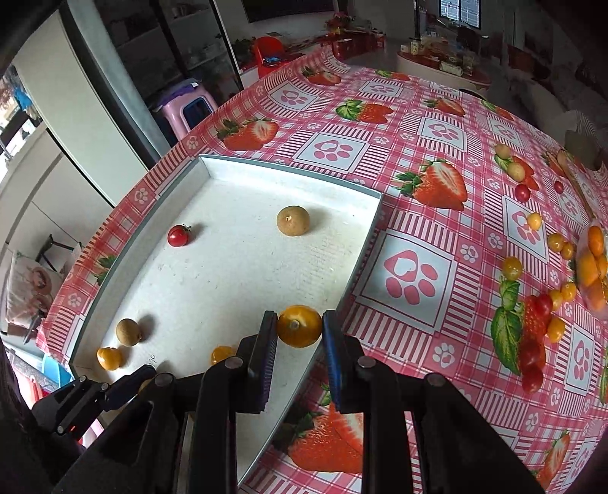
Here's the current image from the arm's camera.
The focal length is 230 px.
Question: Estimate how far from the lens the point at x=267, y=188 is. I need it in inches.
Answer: The camera is 8.9 inches from the point at x=267, y=188.

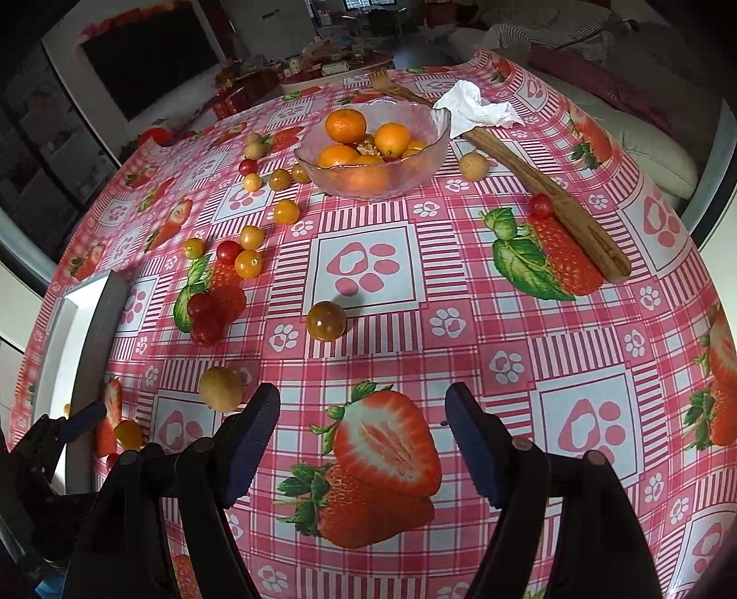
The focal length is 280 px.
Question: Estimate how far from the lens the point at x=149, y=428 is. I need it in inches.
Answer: The camera is 6.3 inches from the point at x=149, y=428.

